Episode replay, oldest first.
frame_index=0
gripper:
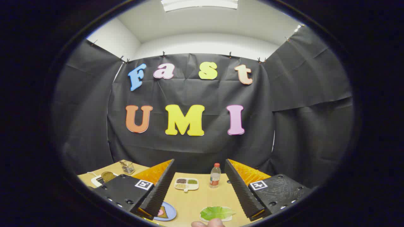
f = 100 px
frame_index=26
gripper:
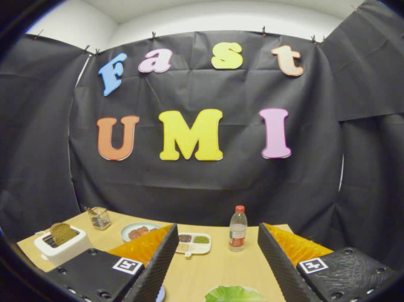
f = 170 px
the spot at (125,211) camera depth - 925 millimeters
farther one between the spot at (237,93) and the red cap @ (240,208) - the spot at (237,93)
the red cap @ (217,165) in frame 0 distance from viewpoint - 505 millimeters
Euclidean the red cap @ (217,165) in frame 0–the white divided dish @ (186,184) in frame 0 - 277 millimeters
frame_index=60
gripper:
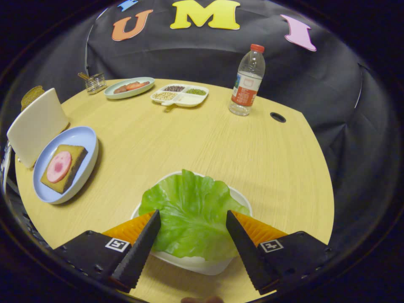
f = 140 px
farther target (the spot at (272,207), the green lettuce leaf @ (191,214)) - the spot at (272,207)
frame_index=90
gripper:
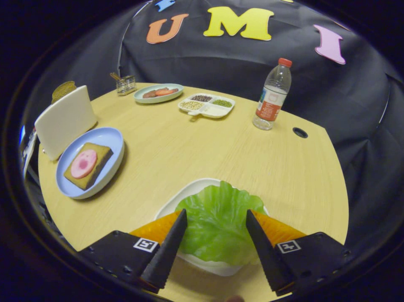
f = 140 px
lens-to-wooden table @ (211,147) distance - 283 millimeters
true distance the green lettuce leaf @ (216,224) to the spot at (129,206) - 140 millimeters
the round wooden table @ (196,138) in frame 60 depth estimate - 263 millimeters
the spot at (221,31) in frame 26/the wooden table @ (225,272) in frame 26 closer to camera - the wooden table @ (225,272) in frame 26
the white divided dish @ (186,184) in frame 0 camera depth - 506 millimeters
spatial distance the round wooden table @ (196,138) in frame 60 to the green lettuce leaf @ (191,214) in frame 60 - 168 millimeters
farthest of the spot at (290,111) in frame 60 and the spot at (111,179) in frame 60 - the spot at (290,111) in frame 60
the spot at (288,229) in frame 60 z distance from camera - 141 millimeters
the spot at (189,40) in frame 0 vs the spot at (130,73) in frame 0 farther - the spot at (189,40) in frame 0
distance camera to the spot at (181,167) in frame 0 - 805 millimeters
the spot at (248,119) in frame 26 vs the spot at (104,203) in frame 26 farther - the spot at (104,203) in frame 26
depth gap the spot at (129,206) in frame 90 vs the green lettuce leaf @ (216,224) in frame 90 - 45 millimeters
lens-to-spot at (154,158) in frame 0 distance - 797 millimeters
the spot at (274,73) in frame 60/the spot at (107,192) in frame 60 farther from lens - the spot at (274,73) in frame 60
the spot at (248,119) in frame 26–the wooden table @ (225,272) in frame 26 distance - 798 millimeters
